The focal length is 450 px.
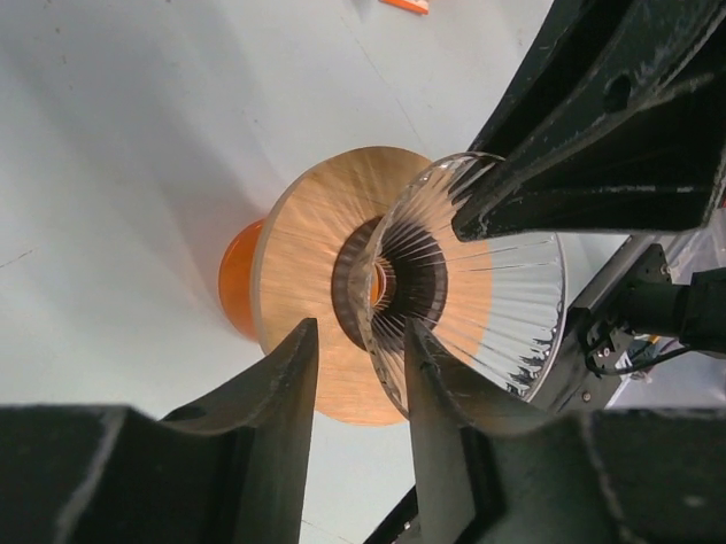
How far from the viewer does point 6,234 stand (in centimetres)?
23.4

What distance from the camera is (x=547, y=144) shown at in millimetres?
128

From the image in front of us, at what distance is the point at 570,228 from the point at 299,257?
0.10 m

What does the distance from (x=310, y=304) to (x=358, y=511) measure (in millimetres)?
255

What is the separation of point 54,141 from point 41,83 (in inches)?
1.21

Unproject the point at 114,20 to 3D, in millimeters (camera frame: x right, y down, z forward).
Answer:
(-143, -145, 259)

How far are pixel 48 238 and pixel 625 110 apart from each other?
0.27 metres

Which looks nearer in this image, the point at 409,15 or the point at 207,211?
the point at 207,211

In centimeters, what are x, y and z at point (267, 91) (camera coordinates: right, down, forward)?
(-6.6, -12.4, 30.7)

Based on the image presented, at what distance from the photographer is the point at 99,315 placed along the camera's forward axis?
25.7 cm

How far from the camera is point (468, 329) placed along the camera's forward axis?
0.22 metres

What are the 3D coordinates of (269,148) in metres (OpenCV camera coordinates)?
(-0.064, -0.085, 0.309)

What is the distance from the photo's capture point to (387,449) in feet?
1.21

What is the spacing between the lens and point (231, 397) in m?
0.08

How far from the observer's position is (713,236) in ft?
2.23

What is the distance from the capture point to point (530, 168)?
5.32 inches

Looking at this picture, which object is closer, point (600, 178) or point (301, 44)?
point (600, 178)

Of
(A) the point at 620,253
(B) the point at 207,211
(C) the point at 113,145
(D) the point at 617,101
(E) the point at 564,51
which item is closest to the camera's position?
(D) the point at 617,101

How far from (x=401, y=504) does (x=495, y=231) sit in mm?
302

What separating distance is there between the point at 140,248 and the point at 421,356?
0.714 ft

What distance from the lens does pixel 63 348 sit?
0.25 meters

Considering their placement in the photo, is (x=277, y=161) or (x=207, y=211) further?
(x=277, y=161)

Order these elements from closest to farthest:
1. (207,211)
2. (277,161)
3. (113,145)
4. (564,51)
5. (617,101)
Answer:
(617,101) → (564,51) → (113,145) → (207,211) → (277,161)
